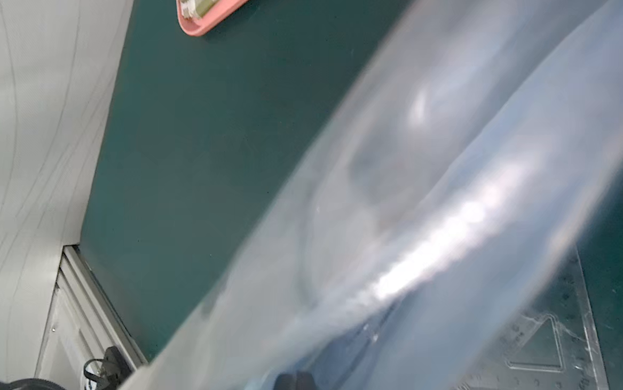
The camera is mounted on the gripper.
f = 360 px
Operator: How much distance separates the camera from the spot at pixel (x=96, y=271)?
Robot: Roughly 519 millimetres
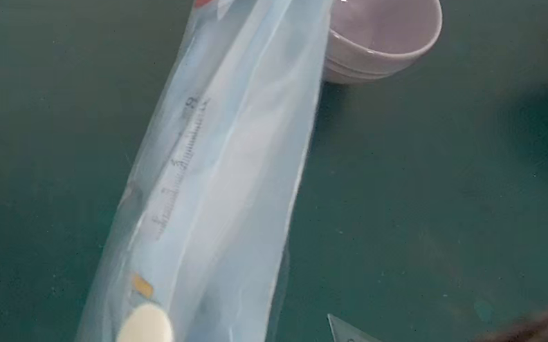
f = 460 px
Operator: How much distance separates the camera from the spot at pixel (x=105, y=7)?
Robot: Roughly 322 millimetres
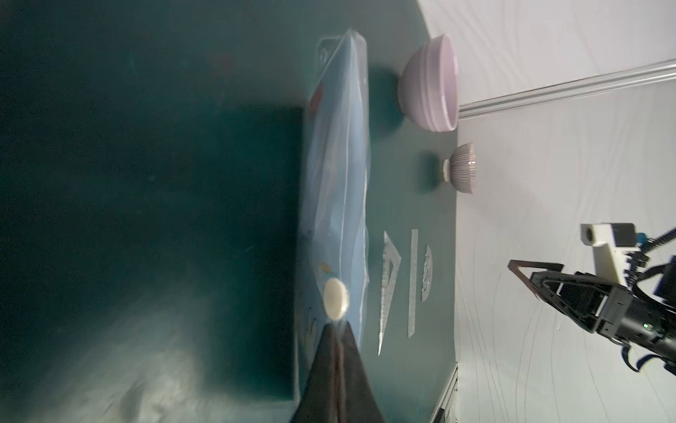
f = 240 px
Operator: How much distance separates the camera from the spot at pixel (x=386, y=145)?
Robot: Roughly 294 millimetres
